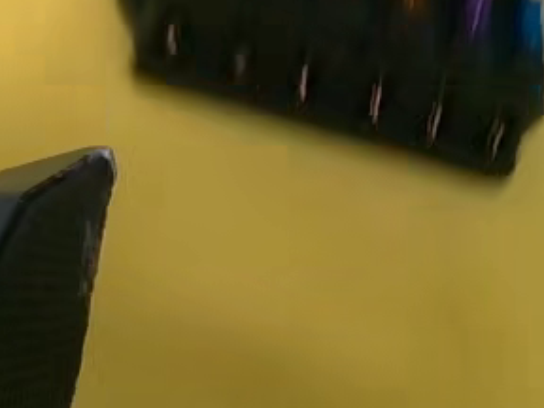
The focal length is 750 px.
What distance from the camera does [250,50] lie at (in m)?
0.202

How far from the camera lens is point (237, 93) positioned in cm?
21.1

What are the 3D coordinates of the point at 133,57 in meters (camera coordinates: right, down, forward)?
(-0.039, -0.041, 0.209)

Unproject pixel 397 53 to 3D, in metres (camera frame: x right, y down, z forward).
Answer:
(0.034, -0.041, 0.199)

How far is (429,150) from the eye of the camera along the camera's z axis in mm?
214

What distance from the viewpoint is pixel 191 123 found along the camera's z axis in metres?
0.210

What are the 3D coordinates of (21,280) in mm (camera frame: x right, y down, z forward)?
(-24, 7, 72)

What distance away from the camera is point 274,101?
210mm

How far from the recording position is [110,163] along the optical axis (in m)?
0.109

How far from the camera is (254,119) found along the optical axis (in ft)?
0.710

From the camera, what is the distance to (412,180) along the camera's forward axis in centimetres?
21.9

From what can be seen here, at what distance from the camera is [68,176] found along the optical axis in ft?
0.275
